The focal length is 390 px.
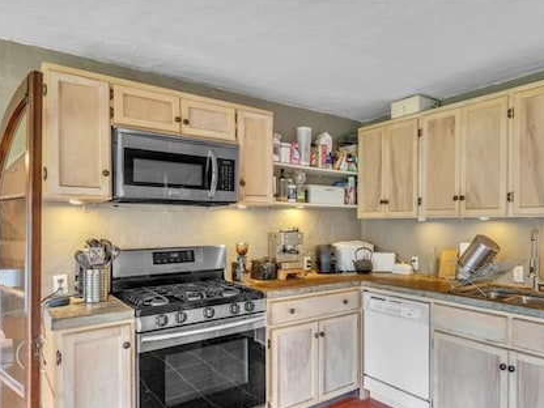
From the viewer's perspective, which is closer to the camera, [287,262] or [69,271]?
[69,271]

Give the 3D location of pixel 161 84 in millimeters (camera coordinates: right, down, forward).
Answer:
(-743, -826, 2894)

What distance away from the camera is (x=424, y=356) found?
245 centimetres

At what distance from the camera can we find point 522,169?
226 cm

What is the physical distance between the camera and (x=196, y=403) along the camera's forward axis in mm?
2253

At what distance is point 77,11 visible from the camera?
2.10 m

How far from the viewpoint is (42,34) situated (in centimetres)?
238

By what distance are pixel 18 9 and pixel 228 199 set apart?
1406 millimetres

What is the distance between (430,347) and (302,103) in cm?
221

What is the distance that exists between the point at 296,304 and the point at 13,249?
5.20 ft

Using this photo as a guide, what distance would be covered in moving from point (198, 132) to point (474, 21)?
1.74 metres

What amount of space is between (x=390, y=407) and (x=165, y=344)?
171 centimetres

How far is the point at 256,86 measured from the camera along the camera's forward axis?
3.05m

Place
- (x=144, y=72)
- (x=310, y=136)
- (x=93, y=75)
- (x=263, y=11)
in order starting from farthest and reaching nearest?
1. (x=310, y=136)
2. (x=144, y=72)
3. (x=93, y=75)
4. (x=263, y=11)

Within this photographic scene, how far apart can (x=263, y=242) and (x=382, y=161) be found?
1210 mm

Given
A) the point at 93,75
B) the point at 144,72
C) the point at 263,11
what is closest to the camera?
the point at 263,11

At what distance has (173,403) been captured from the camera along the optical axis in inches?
86.6

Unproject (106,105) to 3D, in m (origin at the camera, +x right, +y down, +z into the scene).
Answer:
(-0.91, -0.55, 2.39)

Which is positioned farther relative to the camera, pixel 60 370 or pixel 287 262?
pixel 287 262

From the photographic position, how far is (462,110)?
261 centimetres

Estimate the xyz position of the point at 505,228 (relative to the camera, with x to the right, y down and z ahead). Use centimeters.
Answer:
(168, 17, 259)

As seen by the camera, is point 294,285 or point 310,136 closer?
point 294,285

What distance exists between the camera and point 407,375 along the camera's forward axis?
101 inches
